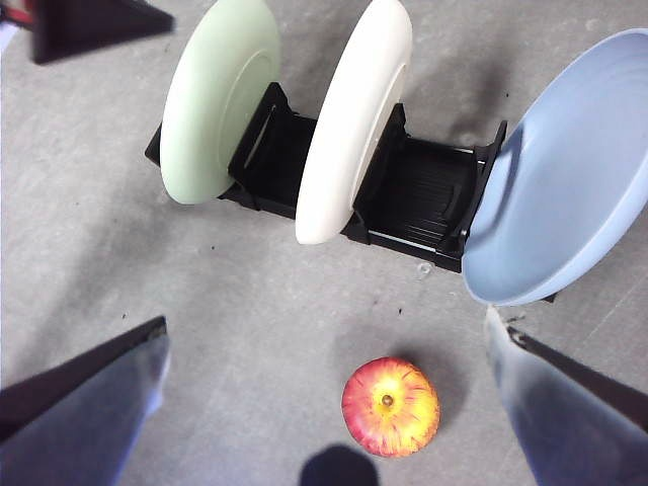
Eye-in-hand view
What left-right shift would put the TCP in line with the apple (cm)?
4.3 cm to the right

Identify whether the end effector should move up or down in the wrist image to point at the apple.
down

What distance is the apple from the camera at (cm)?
32.5 cm

